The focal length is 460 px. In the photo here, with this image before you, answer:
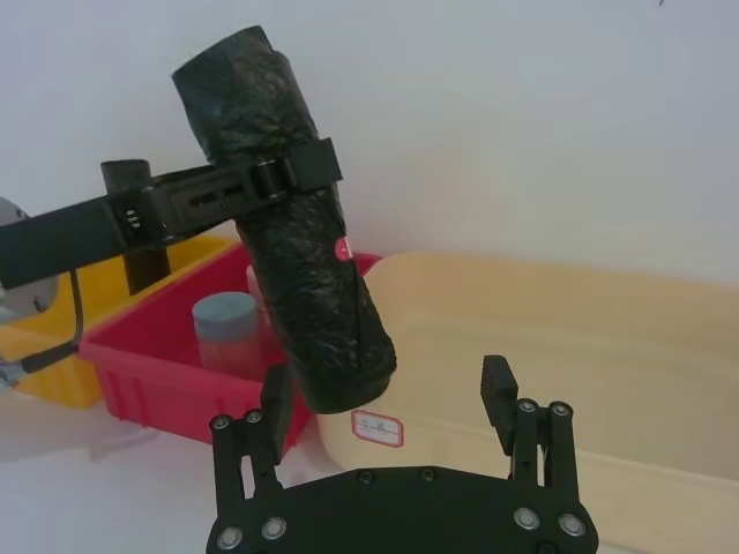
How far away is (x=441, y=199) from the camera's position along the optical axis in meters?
0.463

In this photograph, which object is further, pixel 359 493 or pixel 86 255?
pixel 86 255

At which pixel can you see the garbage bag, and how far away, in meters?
(303, 271), 0.187 meters

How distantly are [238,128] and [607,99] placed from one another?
0.343 meters

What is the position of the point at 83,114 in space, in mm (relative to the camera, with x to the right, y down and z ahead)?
(-359, -203, 560)

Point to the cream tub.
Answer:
(601, 334)

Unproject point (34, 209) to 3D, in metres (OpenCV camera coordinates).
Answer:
(-0.496, -0.100, 0.660)

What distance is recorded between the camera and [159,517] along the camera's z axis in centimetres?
28.4

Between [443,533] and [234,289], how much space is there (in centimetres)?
44.1

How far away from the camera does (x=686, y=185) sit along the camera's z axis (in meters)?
0.392

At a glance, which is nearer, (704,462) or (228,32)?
(704,462)

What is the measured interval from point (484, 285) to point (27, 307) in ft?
1.229

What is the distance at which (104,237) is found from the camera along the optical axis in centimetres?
18.2

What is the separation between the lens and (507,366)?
0.166 m

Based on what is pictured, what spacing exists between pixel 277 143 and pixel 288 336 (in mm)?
81

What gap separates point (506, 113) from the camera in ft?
1.355

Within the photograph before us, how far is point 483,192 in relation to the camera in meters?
0.448

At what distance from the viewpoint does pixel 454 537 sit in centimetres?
9.9

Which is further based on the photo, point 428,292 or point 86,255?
point 428,292
